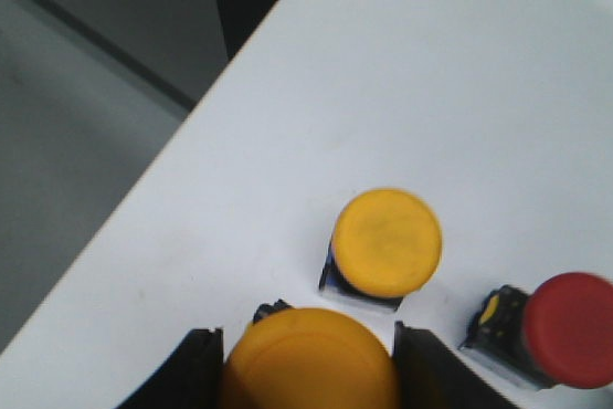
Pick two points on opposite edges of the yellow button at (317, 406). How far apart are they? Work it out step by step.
Real size ≈ 3.7 cm
Edges: (220, 406), (399, 406)
Size in pixels = 399 - 220 = 179 px
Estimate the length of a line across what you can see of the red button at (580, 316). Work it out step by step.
Real size ≈ 3.7 cm
Edges: (580, 273), (580, 387)
Size in pixels = 387 - 273 = 114 px
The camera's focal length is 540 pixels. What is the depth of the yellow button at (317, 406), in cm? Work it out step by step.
Depth = focal length × real size / size in pixels = 540 × 3.7 / 179 = 11.2 cm
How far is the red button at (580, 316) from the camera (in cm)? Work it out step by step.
Depth = focal length × real size / size in pixels = 540 × 3.7 / 114 = 17.5 cm
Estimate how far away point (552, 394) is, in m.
0.249
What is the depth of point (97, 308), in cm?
25.2
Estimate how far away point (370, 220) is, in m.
0.186
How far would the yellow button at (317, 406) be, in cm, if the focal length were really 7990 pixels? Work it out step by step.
Depth = focal length × real size / size in pixels = 7990 × 3.7 / 179 = 165.2 cm
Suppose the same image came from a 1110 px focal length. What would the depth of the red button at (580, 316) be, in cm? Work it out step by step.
Depth = focal length × real size / size in pixels = 1110 × 3.7 / 114 = 36.0 cm
